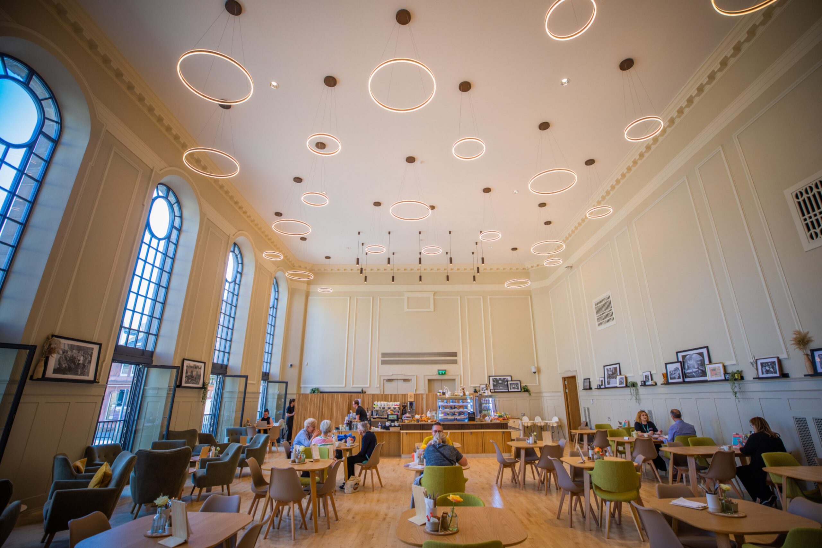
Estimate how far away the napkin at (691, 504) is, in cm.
324.2
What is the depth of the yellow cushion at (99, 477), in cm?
459.8
